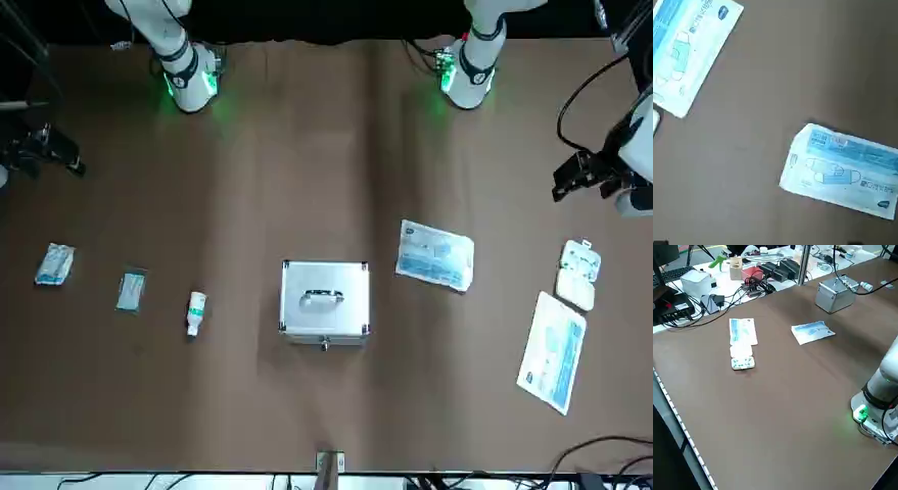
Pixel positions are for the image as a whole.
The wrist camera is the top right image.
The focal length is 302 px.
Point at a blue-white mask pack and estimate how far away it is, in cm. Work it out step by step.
Position in the image: (847, 170)
Edges: (836, 204), (856, 137)
Size in the image = sqrt((856 - 836)**2 + (204 - 137)**2) = 70 px
True size ~ 14.2 cm
Distance = focal length * true size / size in the image = 302 * 14.2 / 70 = 61.3 cm
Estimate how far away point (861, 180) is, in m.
0.60
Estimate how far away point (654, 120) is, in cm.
59.7
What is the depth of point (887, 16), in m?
0.56
